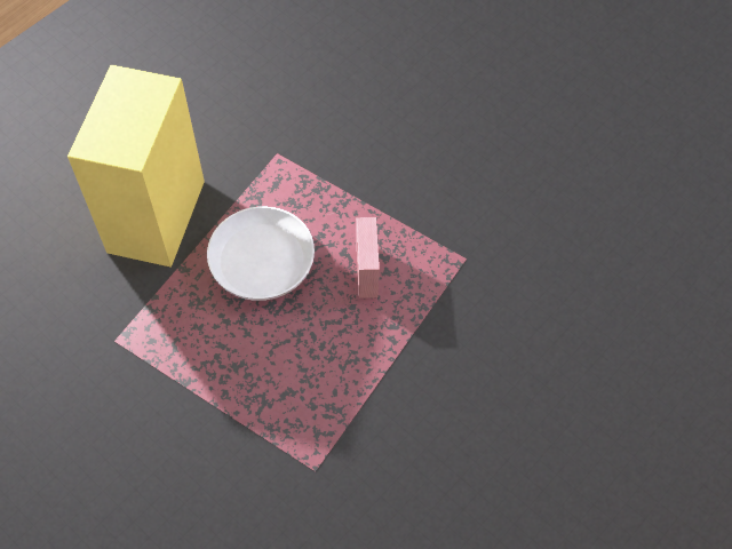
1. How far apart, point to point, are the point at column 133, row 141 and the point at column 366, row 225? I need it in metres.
0.27
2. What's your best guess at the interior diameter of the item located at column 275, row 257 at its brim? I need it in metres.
0.12
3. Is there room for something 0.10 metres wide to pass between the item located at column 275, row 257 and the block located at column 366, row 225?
Nope
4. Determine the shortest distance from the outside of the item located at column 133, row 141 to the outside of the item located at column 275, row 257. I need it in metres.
0.04
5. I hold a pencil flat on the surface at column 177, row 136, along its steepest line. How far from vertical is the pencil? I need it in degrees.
0
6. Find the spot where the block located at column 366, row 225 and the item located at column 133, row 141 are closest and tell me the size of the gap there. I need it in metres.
0.20
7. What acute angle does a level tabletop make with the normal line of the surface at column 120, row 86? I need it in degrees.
90
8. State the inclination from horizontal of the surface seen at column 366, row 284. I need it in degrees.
90
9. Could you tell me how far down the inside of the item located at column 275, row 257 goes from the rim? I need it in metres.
0.02
